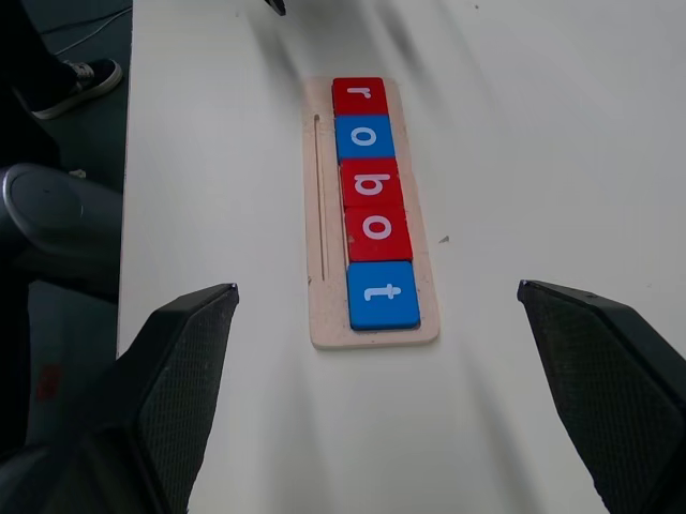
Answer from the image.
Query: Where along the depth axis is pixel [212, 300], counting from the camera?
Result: around 9.0 centimeters
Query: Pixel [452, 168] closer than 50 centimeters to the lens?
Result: yes
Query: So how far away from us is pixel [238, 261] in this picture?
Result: around 20.1 centimeters
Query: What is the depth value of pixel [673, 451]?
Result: around 5.8 centimeters
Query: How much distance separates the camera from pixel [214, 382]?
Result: around 8.9 centimeters
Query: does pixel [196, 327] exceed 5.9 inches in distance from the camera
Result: no
